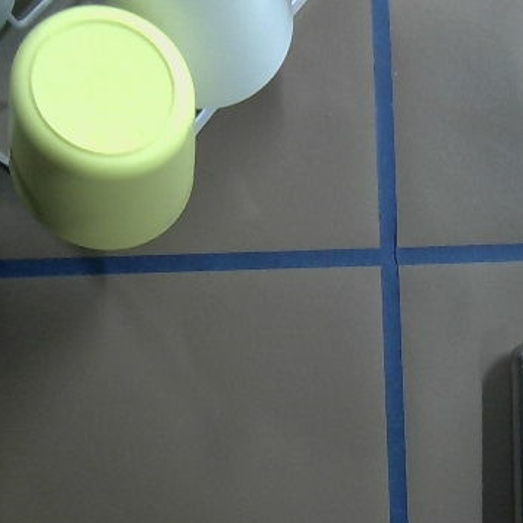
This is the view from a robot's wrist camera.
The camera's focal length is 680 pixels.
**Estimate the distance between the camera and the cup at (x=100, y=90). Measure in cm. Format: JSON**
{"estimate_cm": 21.4}

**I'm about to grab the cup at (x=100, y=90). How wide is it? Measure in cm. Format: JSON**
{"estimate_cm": 5.6}

